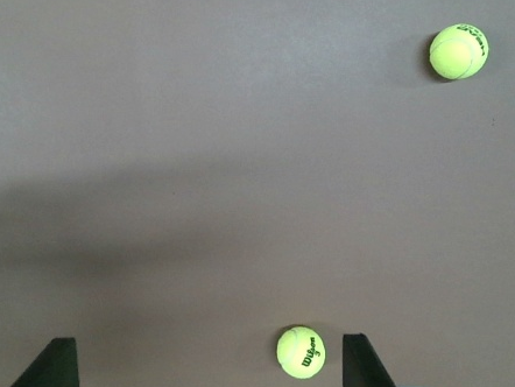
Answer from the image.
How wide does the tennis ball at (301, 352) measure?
Roughly 68 millimetres
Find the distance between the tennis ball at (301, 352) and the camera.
Roughly 620 millimetres
